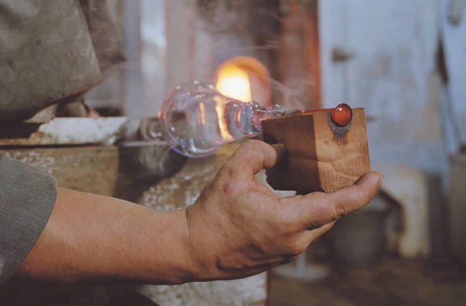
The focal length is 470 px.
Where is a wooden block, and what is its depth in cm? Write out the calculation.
Location: (317, 151)
Edge pixels: (265, 142), (368, 150)
Size in the image = √((368 - 265)² + (150 - 142)²) = 103 px
Physical size ≈ 9.0 cm
Depth = focal length · physical size / size in the image = 470 · 9.0 / 103 = 41.1 cm
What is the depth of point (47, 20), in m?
0.479
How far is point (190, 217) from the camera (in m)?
0.414
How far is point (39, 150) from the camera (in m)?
0.575
